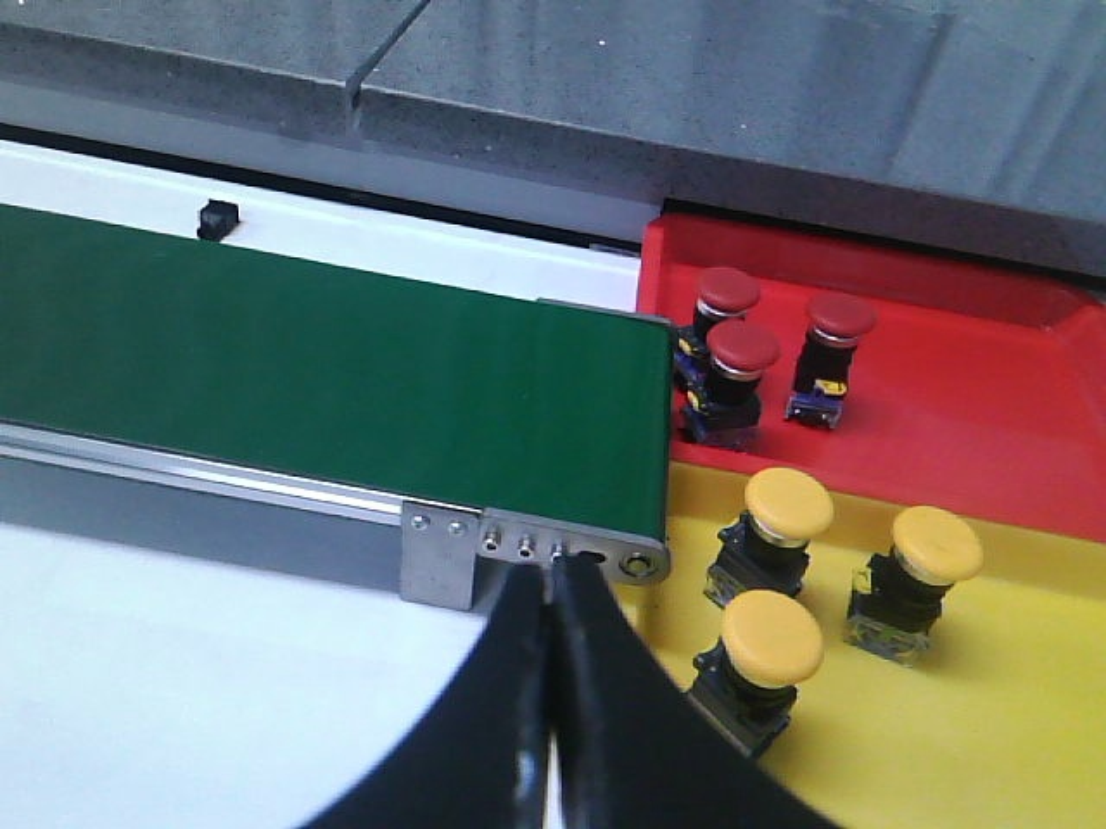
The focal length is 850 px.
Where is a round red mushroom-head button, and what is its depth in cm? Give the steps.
Location: (839, 315)
Edge pixels: (807, 312), (876, 319)
Span in the image = √((876 - 807)² + (319 - 312)²) = 69 px
Real span ≈ 3.7 cm
Distance from the camera = focal length · real span / span in the image = 850 · 3.7 / 69 = 45.6 cm
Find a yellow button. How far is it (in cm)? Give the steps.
Location: (769, 634)
Edge pixels: (756, 592), (787, 685)
Span in the image = √((787 - 756)² + (685 - 592)²) = 98 px
Real span ≈ 3.5 cm
Distance from the camera = focal length · real span / span in the image = 850 · 3.5 / 98 = 30.4 cm
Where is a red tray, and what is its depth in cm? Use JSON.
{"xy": [977, 379], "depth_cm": 56.5}
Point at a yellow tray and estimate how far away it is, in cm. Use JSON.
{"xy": [985, 734], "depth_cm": 37.5}
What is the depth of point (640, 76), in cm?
64.5
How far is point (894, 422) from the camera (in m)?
0.524
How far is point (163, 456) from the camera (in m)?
0.354
